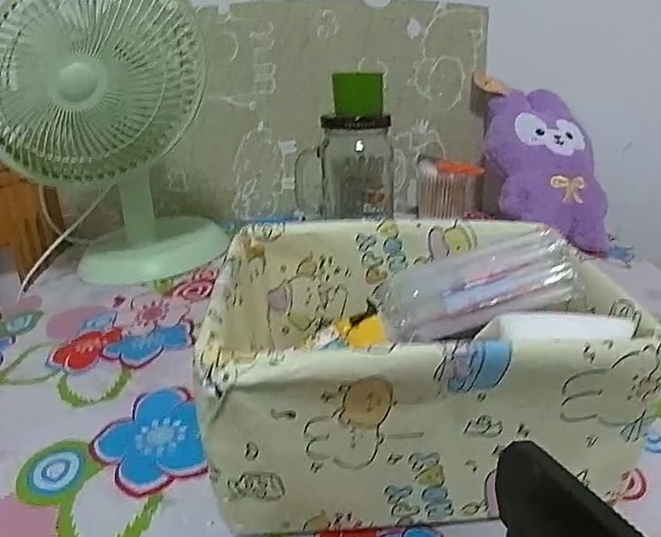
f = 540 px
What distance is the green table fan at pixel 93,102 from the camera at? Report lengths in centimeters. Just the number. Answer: 40.8
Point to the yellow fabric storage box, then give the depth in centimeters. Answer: 401,445, 19.9 cm
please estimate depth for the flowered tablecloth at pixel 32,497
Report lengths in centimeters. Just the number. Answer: 24.4
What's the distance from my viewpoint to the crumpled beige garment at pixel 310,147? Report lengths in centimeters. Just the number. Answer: can't see any crumpled beige garment
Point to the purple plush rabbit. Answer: 550,163
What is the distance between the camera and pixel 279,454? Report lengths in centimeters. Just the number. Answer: 19.3
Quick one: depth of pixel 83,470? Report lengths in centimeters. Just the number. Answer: 26.4
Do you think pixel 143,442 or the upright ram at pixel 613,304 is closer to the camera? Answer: not in view
